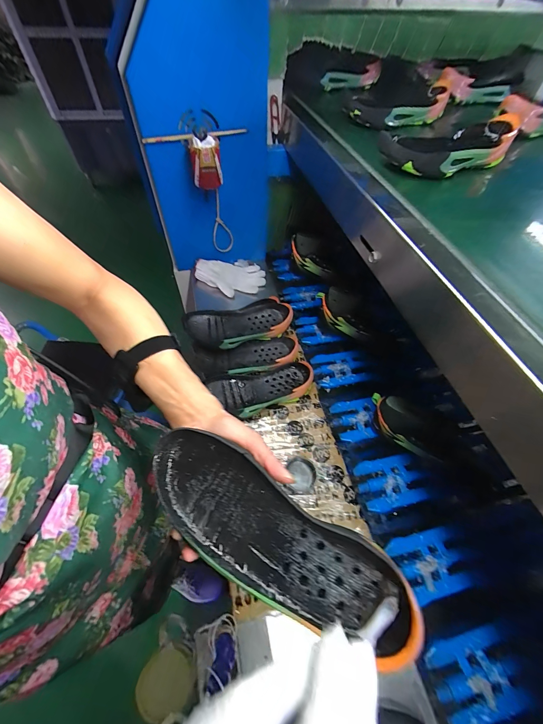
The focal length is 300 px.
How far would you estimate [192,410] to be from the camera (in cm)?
33.0

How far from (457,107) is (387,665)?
104.2cm

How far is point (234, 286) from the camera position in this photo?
861 mm

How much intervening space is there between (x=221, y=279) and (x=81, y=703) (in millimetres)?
1207

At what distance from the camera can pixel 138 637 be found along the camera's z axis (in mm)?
931

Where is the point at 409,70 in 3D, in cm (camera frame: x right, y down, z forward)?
(33.0, -69.7, 70.7)

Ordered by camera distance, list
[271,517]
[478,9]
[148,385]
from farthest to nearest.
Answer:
[478,9], [148,385], [271,517]

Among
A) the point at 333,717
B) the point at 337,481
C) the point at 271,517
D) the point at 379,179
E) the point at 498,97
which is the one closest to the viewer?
the point at 333,717

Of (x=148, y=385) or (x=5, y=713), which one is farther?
(x=5, y=713)

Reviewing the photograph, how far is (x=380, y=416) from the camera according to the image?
59.1cm

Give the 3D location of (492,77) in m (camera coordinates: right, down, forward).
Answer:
(0.581, -0.748, 0.777)

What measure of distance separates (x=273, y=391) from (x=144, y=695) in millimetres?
499

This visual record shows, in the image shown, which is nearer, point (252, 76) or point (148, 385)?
point (148, 385)

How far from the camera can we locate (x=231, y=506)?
0.284 meters

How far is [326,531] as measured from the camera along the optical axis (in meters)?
0.253

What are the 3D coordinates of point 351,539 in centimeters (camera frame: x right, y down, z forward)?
(6.7, 14.9, 24.7)

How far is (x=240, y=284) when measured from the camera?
86.3cm

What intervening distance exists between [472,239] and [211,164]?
552 millimetres

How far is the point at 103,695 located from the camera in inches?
31.72

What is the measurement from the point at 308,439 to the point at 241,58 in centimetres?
84.6

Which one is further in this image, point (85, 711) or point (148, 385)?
point (85, 711)

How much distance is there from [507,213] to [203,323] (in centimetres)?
60.7

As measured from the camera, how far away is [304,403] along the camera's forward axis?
64.3 cm
